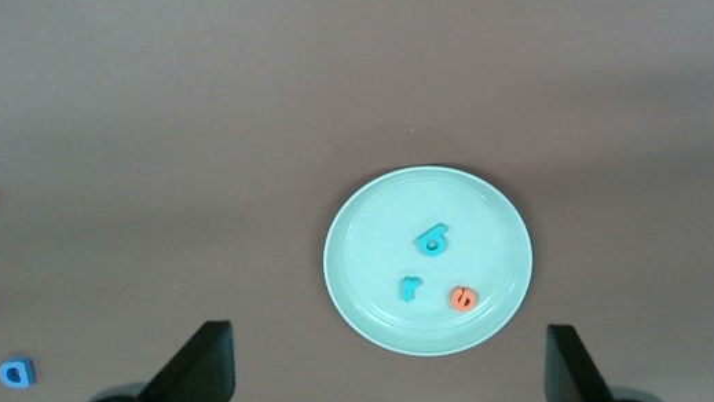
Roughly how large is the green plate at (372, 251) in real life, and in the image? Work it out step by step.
Actual size ~ 19.9 cm
Edges: (323, 260), (533, 260)
Size in the image = 533 - 323 = 210 px
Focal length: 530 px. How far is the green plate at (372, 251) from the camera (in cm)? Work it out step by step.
Distance from the camera = focal length * actual size / size in the image = 530 * 19.9 / 210 = 50.2 cm
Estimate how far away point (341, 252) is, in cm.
51.4
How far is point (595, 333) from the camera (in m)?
0.551
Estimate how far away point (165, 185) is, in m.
0.508
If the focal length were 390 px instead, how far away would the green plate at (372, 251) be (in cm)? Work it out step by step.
Distance from the camera = focal length * actual size / size in the image = 390 * 19.9 / 210 = 37.0 cm
